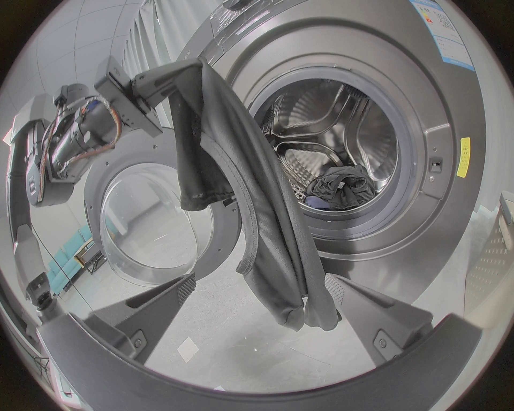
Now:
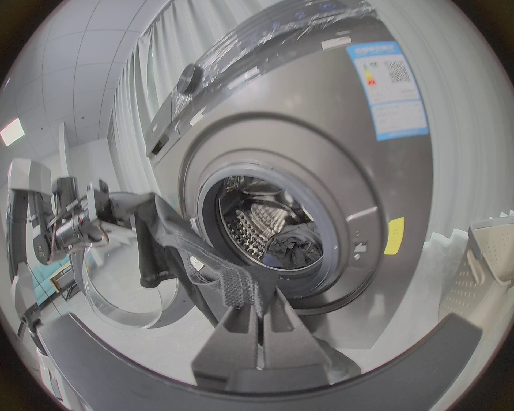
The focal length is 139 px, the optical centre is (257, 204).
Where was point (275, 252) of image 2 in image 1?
[321, 194]
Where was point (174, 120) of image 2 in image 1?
[217, 36]
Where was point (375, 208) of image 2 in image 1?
[448, 124]
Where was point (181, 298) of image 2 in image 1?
[216, 246]
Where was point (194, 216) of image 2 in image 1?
hidden
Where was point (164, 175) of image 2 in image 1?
hidden
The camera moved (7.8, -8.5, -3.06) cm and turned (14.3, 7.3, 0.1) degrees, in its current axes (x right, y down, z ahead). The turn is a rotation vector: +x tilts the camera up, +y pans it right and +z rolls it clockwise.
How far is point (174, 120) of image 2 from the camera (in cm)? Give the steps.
Match in image 1: (217, 36)
Lens distortion: too large to triangulate
Depth ≈ 23.5 cm
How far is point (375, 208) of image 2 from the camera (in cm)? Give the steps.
Match in image 1: (448, 124)
Lens distortion: too large to triangulate
Depth ≈ 14.3 cm
